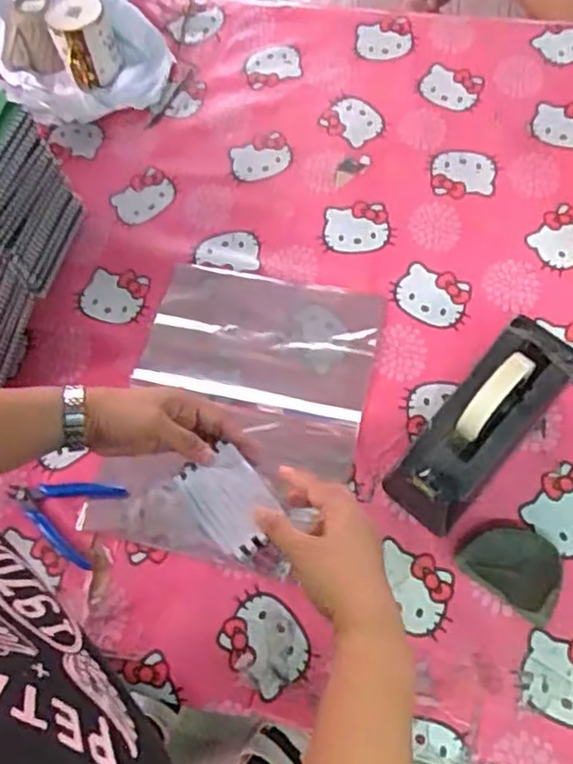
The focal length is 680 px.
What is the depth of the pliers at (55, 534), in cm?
69.8
